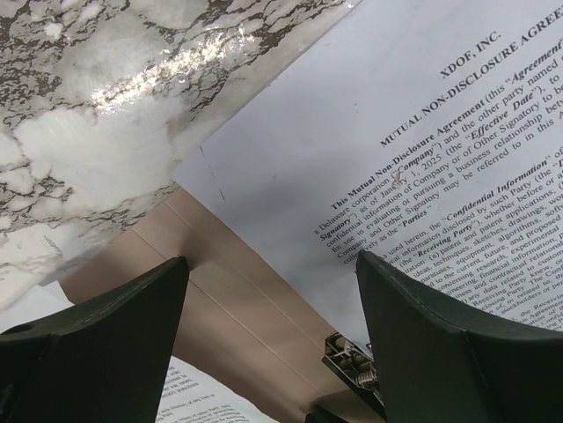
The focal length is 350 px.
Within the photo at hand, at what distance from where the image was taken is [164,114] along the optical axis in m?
0.122

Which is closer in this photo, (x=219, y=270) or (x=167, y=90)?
(x=167, y=90)

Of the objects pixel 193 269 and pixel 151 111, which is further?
pixel 193 269

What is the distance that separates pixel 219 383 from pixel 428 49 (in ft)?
0.620

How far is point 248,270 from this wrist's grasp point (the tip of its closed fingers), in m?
0.012

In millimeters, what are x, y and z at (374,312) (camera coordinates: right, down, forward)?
(31, 33, 116)

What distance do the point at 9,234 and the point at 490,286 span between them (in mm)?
216

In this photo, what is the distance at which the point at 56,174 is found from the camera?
0.133m

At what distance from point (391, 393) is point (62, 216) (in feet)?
0.460

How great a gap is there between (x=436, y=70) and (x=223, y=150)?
78mm

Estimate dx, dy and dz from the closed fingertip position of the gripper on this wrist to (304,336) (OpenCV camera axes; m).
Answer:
(0.017, 0.042, 0.026)

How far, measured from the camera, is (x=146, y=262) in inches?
6.02

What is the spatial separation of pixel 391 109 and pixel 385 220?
0.147ft

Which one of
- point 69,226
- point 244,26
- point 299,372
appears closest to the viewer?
point 244,26

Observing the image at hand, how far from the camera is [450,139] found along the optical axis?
125mm

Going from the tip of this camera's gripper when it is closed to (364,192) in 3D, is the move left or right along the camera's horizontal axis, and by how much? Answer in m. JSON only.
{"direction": "right", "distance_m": 0.038}

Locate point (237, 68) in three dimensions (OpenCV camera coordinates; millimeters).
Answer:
(-16, -49, 115)

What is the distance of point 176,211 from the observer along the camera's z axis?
141 millimetres

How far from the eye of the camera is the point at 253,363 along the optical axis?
0.185 m

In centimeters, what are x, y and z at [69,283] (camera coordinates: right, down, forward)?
(-10.0, 3.1, 15.9)

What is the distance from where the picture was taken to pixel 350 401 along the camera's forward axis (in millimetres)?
201

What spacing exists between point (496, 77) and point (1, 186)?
7.43 inches

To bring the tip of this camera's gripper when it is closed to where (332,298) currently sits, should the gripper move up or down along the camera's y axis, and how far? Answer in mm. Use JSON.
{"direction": "down", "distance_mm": 20}

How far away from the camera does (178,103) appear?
12.0 cm

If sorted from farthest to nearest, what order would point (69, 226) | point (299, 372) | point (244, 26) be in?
point (299, 372)
point (69, 226)
point (244, 26)

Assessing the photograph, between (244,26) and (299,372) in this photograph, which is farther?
(299,372)

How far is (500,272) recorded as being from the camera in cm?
15.4
